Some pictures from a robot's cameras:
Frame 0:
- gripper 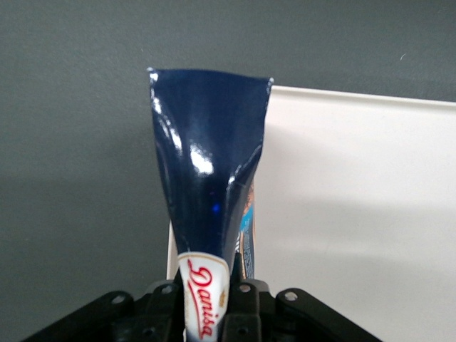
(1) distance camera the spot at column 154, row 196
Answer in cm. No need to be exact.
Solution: 25 cm
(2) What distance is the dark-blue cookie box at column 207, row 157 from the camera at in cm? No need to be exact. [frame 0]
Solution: 10 cm
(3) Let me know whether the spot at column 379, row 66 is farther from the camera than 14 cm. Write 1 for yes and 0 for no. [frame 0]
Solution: 1
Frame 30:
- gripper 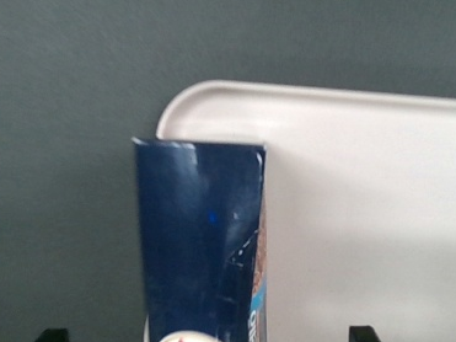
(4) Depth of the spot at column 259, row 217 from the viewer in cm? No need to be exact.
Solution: 17 cm
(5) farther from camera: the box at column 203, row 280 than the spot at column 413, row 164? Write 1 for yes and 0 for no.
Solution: 0
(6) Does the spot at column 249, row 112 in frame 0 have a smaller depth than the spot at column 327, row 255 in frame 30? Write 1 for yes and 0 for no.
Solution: 1
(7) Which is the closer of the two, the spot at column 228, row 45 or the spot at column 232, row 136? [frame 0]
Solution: The spot at column 232, row 136
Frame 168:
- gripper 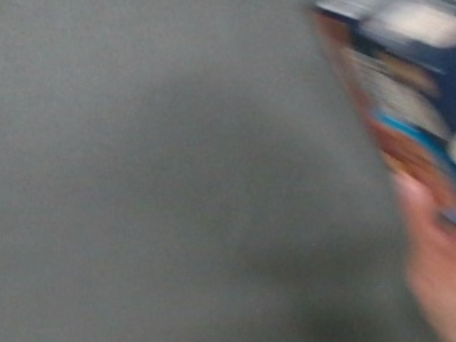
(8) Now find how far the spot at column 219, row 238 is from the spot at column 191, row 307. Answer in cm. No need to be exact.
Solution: 7 cm
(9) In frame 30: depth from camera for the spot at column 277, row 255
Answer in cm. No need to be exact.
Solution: 21 cm
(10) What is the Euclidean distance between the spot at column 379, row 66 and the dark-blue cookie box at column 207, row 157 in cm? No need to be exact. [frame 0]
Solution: 22 cm
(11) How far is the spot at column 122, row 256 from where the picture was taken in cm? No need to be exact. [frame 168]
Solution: 60 cm
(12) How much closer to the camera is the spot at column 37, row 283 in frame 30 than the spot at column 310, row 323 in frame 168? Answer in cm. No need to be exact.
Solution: 37 cm
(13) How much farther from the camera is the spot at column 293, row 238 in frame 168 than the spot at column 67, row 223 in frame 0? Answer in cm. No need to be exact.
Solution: 36 cm
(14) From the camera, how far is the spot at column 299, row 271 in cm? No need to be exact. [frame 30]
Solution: 21 cm
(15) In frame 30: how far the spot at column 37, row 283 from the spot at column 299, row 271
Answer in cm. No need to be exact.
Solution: 14 cm
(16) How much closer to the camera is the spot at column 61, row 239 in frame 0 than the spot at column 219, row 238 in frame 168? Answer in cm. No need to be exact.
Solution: 35 cm
